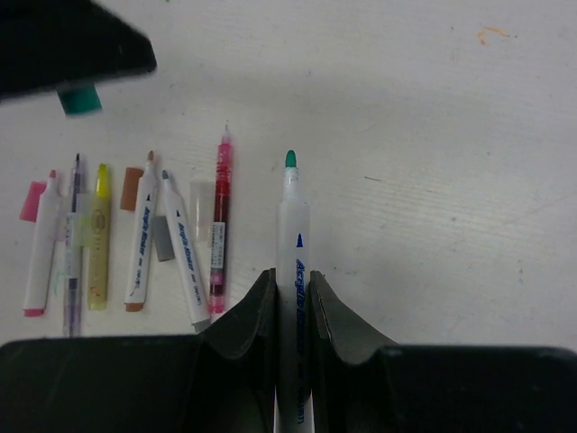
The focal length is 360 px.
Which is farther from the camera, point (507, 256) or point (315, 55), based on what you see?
point (315, 55)

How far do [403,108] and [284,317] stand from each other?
0.513 feet

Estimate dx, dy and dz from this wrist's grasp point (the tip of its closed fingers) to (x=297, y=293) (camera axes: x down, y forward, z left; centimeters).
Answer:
(0.6, -2.9, -0.2)

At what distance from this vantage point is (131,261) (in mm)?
243

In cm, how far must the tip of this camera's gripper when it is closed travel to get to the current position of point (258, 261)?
8.3

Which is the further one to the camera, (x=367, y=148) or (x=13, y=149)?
(x=13, y=149)

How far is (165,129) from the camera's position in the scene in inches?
9.97

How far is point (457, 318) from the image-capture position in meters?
0.199

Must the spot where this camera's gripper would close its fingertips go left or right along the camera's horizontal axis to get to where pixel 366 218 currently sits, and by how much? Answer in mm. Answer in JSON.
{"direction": "right", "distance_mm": 44}

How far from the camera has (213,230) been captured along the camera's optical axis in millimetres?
236

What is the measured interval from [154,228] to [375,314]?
0.157 meters

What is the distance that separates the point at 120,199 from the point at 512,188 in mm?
257

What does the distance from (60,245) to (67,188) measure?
4.4 cm

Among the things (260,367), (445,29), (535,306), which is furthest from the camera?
(445,29)

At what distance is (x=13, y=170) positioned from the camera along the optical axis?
284mm

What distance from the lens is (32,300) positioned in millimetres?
261

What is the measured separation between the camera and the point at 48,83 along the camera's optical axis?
11.3 centimetres

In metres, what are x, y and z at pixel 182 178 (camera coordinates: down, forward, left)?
(-0.031, 0.247, 0.079)

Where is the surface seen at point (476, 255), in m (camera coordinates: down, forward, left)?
(0.019, 0.199, -0.102)

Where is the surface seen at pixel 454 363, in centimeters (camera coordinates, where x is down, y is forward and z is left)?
(1.3, 3.3, -1.5)

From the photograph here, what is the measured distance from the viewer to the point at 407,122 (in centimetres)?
21.4

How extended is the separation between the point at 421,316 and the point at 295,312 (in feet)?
0.376

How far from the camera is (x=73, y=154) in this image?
0.890 ft

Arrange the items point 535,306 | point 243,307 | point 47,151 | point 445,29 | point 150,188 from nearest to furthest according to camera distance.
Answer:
point 243,307, point 535,306, point 445,29, point 150,188, point 47,151

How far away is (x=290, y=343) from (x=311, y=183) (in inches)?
5.02

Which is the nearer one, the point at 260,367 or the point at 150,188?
the point at 260,367

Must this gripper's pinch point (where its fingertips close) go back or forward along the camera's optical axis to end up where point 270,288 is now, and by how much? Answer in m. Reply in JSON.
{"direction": "back", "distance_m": 0.032}
